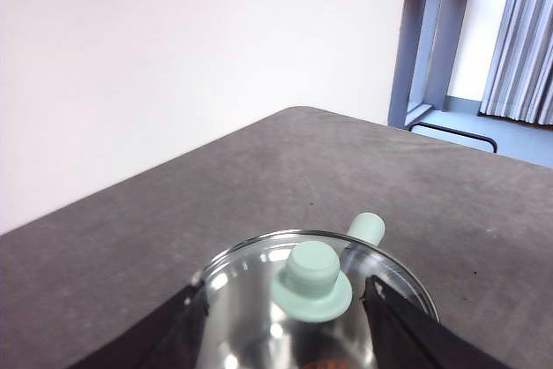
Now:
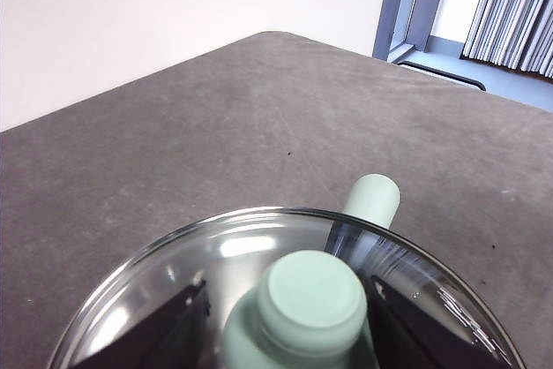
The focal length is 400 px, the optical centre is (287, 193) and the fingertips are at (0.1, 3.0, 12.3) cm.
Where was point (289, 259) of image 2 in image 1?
[303, 244]
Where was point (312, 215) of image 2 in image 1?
[322, 235]
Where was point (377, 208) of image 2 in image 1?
[368, 235]
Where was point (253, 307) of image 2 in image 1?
[285, 273]
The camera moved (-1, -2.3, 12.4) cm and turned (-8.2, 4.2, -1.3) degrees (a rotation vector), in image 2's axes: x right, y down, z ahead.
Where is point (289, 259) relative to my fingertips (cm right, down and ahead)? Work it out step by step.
Same point in image 1: (303, 244)
Lens distortion: small
Without the rotation = (303, 244) rotated by (8.2, -4.2, 1.3) degrees = (273, 186)
Disparity in y = 186 - 259 = -73 px
Pixels from centre = 186 - 193 = -7 px
Depth = (focal length · move down - pixels from centre · move ahead) / disparity = (400 · (-2.3) - (-7) · 12.4) / (-73) = (-920 - (-86.8)) / (-73) = -833.2 / (-73) = 11.4 cm
Right of the camera = (x - centre x) · depth / focal length = (289 - 287) · 11.4 / 400 = 0.1 cm
Down from the camera = (y - centre y) · depth / focal length = (259 - 193) · 11.4 / 400 = 1.9 cm
Offset = (right, down, depth) - fingertips = (0.1, 1.9, 11.4) - (0.1, 3.0, 12.3) = (0.0, -1.1, -0.9) cm
Would closing now pinch that exact spot? maybe
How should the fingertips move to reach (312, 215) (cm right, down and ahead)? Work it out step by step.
Same point in image 1: (322, 235)
Lens distortion: small
Without the rotation = (322, 235) rotated by (8.2, -4.2, 1.3) degrees = (292, 178)
Disparity in y = 178 - 215 = -37 px
Pixels from centre = 178 - 193 = -15 px
Depth = (focal length · move down - pixels from centre · move ahead) / disparity = (400 · (-2.3) - (-15) · 12.4) / (-37) = (-920 - (-186)) / (-37) = -734 / (-37) = 19.8 cm
Right of the camera = (x - centre x) · depth / focal length = (312 - 287) · 19.8 / 400 = 1.2 cm
Down from the camera = (y - centre y) · depth / focal length = (215 - 193) · 19.8 / 400 = 1.1 cm
Offset = (right, down, depth) - fingertips = (1.2, 1.1, 19.8) - (0.1, 3.0, 12.3) = (1.1, -1.9, 7.5) cm
Would closing now pinch that exact spot? no
